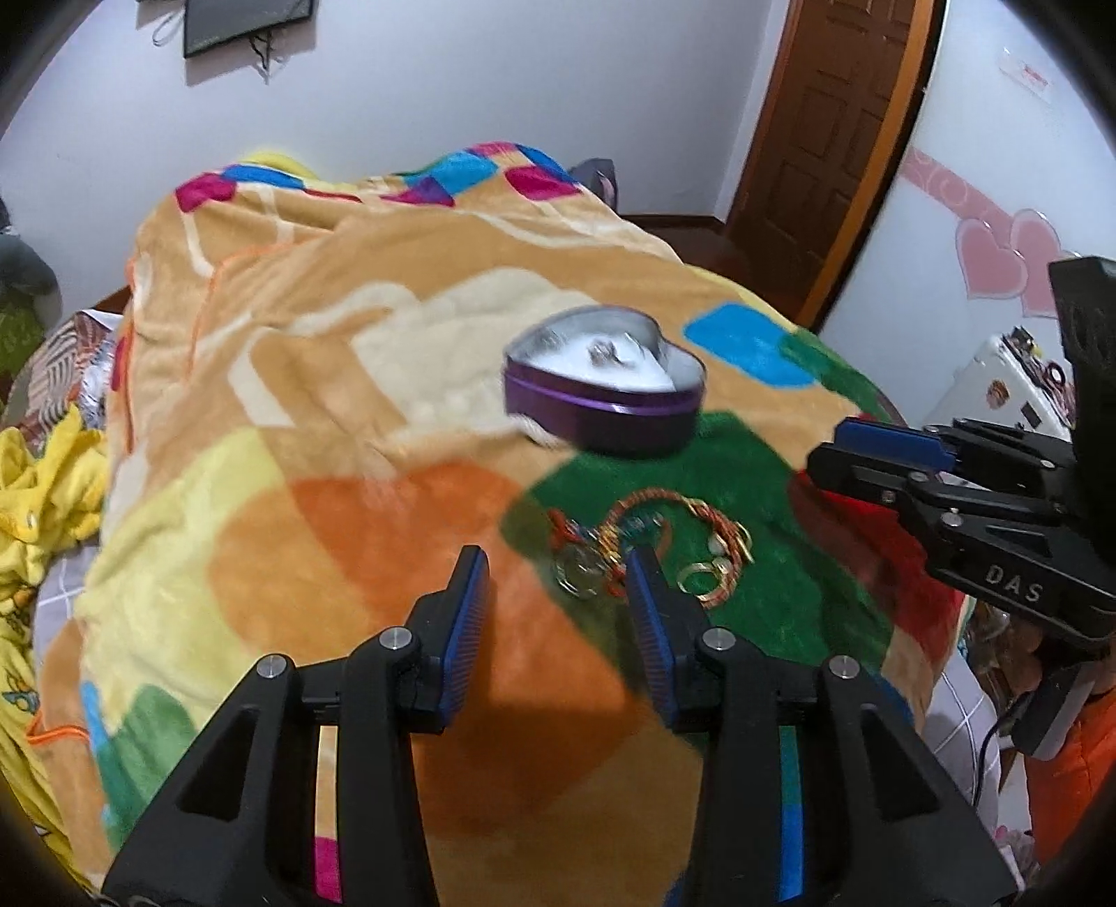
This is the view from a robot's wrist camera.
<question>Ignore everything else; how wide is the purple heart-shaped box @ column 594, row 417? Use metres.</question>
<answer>0.095</answer>
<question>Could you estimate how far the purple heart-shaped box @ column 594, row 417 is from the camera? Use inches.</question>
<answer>7.6</answer>
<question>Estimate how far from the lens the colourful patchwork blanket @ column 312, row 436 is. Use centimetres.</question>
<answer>16.5</answer>
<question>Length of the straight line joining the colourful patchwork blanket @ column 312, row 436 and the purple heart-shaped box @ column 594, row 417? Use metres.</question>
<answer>0.127</answer>
